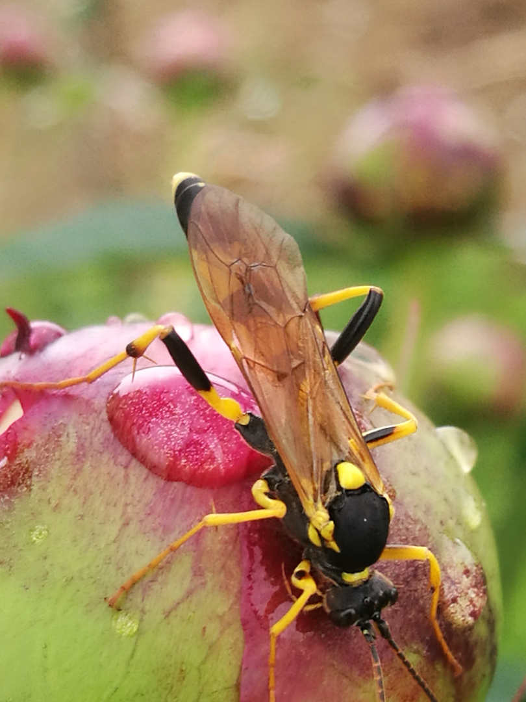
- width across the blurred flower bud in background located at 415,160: 2.5 cm
